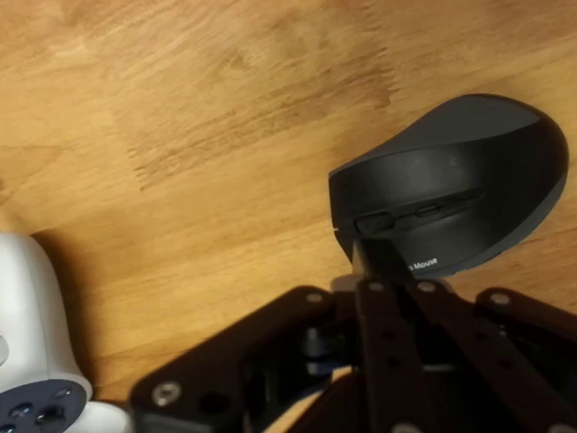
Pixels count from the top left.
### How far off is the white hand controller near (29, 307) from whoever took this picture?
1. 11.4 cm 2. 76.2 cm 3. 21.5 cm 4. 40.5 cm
3. 21.5 cm

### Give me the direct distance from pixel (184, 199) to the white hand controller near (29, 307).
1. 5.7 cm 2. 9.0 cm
2. 9.0 cm

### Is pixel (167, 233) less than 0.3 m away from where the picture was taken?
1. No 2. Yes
2. Yes

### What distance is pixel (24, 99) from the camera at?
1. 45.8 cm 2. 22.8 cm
2. 22.8 cm

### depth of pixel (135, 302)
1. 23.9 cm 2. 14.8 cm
1. 23.9 cm

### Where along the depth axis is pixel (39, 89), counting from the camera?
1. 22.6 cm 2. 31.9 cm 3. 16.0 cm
1. 22.6 cm

